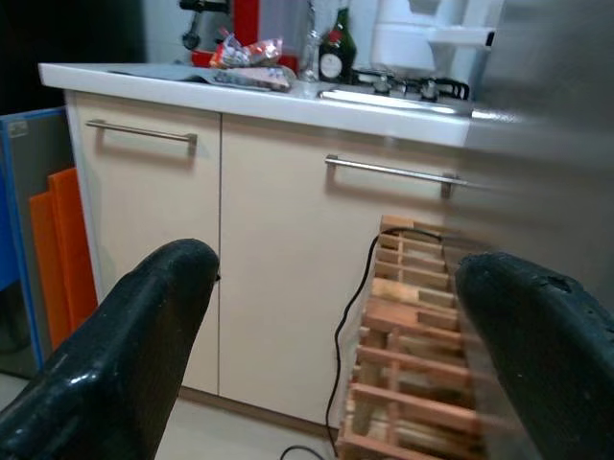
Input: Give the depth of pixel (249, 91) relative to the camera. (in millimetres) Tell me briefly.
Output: In camera coordinates, pixel (249, 91) has a depth of 619 millimetres.
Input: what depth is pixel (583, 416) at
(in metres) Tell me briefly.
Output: From where the picture was taken, pixel (583, 416) is about 0.063 metres away.
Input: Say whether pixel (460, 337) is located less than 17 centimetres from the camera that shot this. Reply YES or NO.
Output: NO
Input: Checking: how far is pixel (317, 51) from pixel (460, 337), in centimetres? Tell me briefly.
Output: Measured in 3D, the distance from pixel (317, 51) to pixel (460, 337) is 84.6 centimetres.
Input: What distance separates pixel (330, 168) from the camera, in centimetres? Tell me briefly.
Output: From where the picture was taken, pixel (330, 168) is about 62.0 centimetres away.
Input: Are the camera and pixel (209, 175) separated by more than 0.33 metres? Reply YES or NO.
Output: YES
